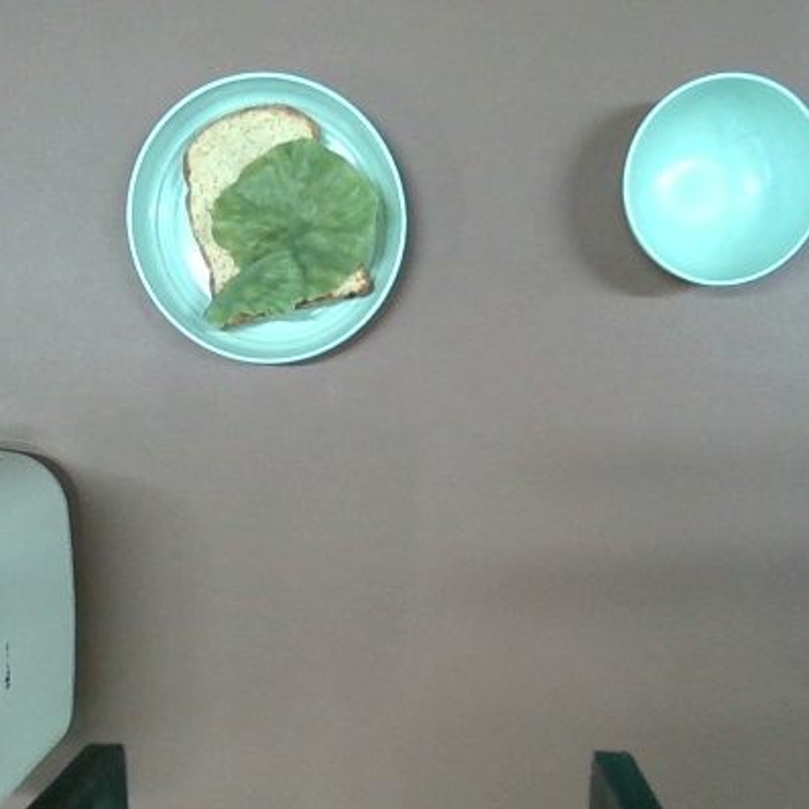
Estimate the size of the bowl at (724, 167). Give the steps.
True span ≈ 13.5 cm
Opposite edges: (654, 107), (795, 248)
Span in pixels = √((795 − 654)² + (248 − 107)²) = 199 px
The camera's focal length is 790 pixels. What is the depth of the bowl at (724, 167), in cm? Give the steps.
Distance = focal length × true span / span in pixels = 790 × 13.5 / 199 = 53.6 cm
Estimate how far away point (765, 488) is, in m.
0.610
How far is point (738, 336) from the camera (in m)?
0.591
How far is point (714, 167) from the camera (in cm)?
55.7
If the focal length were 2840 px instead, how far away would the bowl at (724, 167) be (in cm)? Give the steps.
Distance = focal length × true span / span in pixels = 2840 × 13.5 / 199 = 192.7 cm
